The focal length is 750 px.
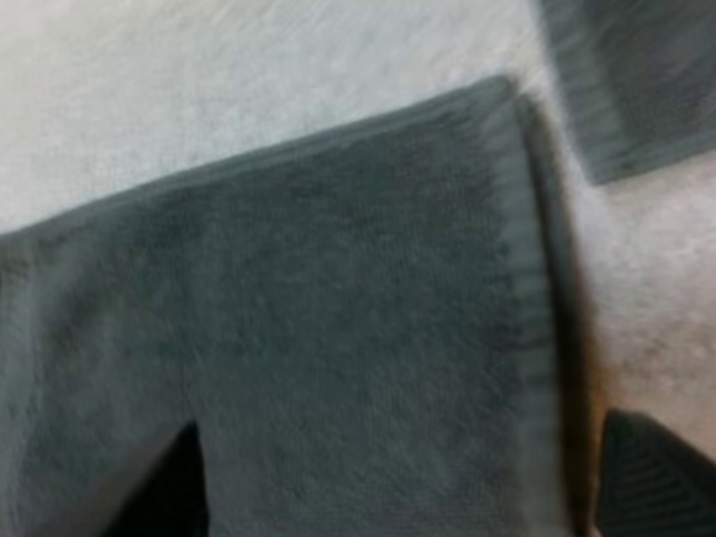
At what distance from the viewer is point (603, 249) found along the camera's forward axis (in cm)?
22.1

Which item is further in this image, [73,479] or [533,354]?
[73,479]

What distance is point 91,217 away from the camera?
324mm

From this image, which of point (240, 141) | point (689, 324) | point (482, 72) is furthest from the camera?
point (240, 141)

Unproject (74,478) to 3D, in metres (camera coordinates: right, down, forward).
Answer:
(-0.115, 0.085, 0.307)

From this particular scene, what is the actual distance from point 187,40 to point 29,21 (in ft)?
0.33

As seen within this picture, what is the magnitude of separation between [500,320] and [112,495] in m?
0.16

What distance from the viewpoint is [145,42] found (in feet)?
1.05

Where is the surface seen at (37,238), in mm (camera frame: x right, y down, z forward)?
(-143, -13, 338)

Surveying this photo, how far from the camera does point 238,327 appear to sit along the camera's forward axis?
0.28 m

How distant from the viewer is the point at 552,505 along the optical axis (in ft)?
0.72

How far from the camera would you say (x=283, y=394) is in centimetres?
26.4

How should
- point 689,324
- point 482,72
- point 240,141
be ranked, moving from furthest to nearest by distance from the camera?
point 240,141 > point 482,72 > point 689,324

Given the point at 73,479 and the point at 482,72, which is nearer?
the point at 482,72

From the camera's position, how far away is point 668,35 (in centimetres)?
21.3

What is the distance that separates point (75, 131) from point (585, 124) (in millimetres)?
222

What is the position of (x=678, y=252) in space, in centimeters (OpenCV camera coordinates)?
(9.0, -0.4, 21.2)

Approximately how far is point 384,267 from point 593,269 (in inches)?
2.68

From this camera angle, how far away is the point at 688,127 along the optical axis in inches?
8.42

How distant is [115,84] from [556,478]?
0.24 m

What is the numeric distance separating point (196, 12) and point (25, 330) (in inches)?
6.16

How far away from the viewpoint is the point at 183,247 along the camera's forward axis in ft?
0.97

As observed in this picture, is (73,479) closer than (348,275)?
No
